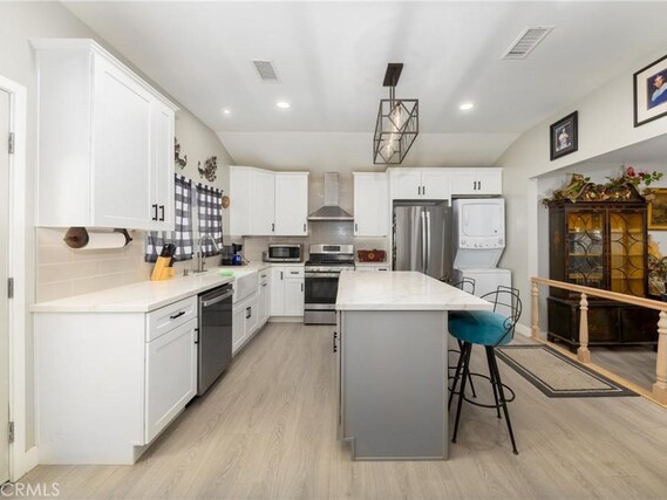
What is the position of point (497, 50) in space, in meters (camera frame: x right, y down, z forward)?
(1.29, -1.56, 2.36)

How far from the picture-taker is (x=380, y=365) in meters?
1.80

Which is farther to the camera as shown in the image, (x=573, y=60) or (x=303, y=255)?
(x=303, y=255)

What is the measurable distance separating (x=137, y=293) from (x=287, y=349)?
194 centimetres

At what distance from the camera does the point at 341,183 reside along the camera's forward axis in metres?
5.31

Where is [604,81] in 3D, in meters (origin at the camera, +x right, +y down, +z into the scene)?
(2.51, -1.56, 2.74)

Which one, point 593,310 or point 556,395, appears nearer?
point 556,395

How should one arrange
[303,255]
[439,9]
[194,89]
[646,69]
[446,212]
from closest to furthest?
[439,9] → [646,69] → [194,89] → [446,212] → [303,255]

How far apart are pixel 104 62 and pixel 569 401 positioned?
4023 mm

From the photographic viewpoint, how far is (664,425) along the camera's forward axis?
6.73ft

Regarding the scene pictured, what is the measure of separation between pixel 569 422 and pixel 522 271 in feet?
7.75

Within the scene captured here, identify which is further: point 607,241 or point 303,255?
point 303,255

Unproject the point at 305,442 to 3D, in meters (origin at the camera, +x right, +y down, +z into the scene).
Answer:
(-0.17, 1.23, 2.00)

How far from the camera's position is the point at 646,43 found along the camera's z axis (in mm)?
2200

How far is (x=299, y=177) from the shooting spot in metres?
5.01

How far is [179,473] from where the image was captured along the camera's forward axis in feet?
5.77

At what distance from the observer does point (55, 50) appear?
1805 mm

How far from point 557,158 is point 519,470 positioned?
10.6 ft

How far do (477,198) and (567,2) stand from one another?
3.04 meters

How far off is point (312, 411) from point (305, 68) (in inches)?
112

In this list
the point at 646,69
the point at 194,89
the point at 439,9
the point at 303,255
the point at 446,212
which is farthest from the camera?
the point at 303,255

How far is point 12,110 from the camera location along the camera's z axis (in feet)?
5.60

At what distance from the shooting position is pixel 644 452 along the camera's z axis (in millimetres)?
1789
